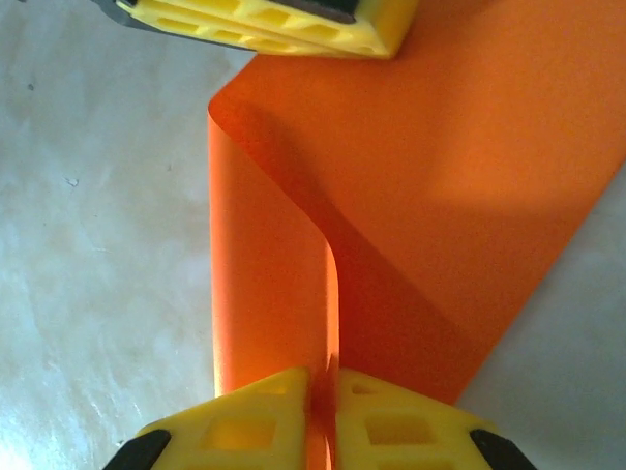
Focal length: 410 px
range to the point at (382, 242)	92 millimeters
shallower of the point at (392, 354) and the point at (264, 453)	the point at (264, 453)
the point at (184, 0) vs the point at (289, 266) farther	the point at (289, 266)
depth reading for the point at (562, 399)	81 millimeters
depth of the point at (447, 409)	70 millimeters
